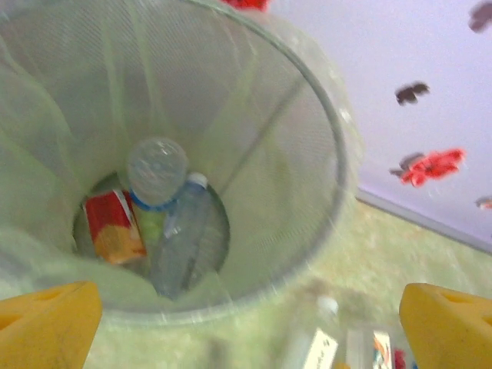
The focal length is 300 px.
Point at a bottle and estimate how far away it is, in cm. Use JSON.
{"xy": [173, 260], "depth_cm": 42.1}
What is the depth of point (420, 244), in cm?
59.5
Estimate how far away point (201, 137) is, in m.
0.392
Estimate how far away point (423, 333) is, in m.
0.082
